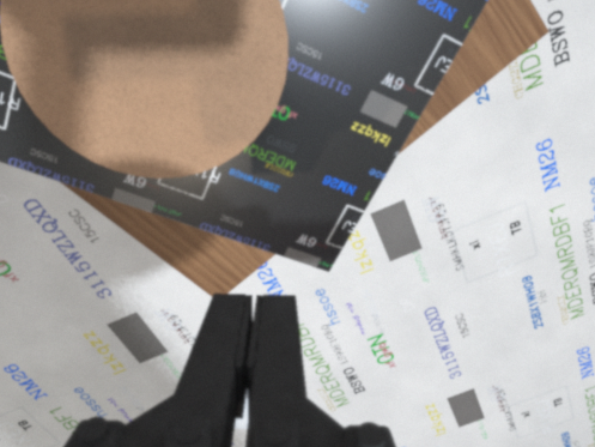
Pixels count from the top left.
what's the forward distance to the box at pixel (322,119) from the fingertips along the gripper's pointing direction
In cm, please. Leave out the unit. 6.2
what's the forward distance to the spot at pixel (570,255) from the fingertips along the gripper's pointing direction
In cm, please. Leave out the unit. 14.1
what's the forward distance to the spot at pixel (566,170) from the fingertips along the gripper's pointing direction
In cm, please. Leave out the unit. 13.5
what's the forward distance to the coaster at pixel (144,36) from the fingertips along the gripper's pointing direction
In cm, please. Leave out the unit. 5.0
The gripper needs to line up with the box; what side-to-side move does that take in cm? right by 2.0
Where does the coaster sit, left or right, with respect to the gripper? left
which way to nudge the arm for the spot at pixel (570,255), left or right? right
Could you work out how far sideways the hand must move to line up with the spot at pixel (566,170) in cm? right by 15.4
